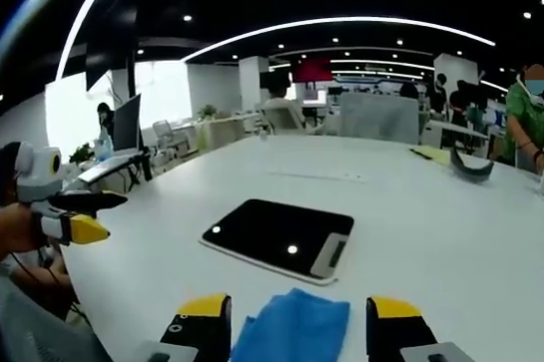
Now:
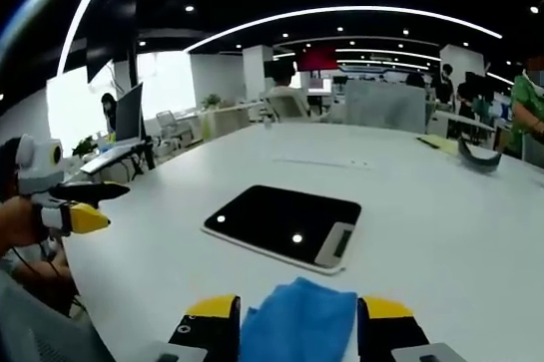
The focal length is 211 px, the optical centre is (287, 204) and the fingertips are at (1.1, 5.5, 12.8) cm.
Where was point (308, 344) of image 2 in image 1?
[303, 351]
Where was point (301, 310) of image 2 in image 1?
[297, 319]
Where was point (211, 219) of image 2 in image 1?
[208, 232]
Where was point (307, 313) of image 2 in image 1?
[302, 322]
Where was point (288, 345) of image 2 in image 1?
[284, 351]
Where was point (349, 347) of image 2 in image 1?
[342, 354]
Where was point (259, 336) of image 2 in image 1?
[256, 343]
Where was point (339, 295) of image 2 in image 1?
[333, 305]
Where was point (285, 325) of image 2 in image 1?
[281, 333]
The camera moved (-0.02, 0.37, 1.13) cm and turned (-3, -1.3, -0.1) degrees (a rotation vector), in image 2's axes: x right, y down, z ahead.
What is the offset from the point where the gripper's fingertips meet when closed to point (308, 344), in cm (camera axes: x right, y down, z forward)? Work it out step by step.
In image 1: (303, 351)
Lens distortion: too large to triangulate
Estimated depth ≈ 15.4 cm
Right of the camera ≈ 1.9 cm
Down from the camera ≈ 12.2 cm
From the fingertips = (right, down, depth) − fingertips = (1.9, 12.2, 15.4) − (1.1, 5.5, 12.8) = (0.8, 6.7, 2.6) cm
Between the fingers? no
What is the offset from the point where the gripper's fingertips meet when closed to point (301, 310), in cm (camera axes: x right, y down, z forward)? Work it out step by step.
In image 1: (297, 319)
Lens distortion: too large to triangulate
Estimated depth ≈ 18.2 cm
Right of the camera ≈ 1.4 cm
Down from the camera ≈ 10.1 cm
From the fingertips = (right, down, depth) − fingertips = (1.4, 10.1, 18.2) − (1.1, 5.5, 12.8) = (0.3, 4.6, 5.4) cm
Between the fingers? no
